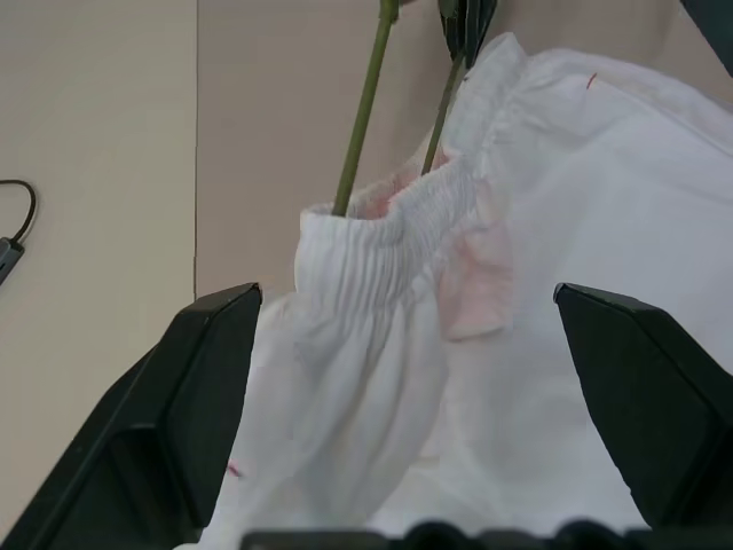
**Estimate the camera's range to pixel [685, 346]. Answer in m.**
0.071 m from the camera.

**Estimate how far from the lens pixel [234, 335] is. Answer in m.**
It's about 0.084 m away.

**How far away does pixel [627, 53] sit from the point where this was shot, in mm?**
Close to 290 mm.

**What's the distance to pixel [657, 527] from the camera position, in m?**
Estimated at 0.070 m.

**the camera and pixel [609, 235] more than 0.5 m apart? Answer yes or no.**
No.

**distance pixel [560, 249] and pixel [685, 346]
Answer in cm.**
My estimate is 18.8 cm.

